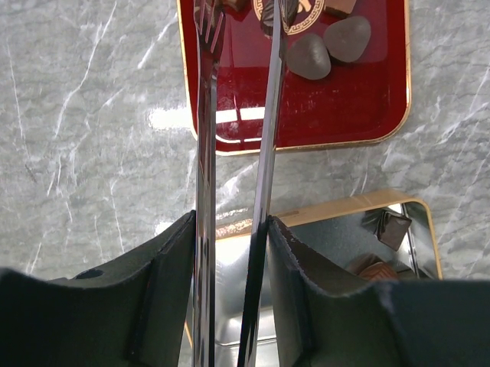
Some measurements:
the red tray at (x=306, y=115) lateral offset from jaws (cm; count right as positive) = +5.5
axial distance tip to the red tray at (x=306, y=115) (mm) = 120
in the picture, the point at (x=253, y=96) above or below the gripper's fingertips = above
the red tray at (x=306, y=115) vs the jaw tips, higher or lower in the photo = higher
